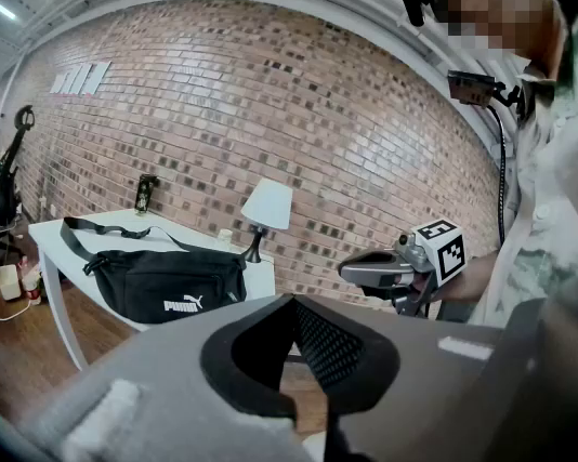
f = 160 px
Pixel (258, 82) — depth? ~65.5 cm.
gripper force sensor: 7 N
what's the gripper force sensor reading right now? the gripper force sensor reads 7 N.
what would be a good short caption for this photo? workspace with a brick wall
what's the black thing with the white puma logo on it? it's a puma waist bag with a strap.
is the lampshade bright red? no, the lampshade is white.
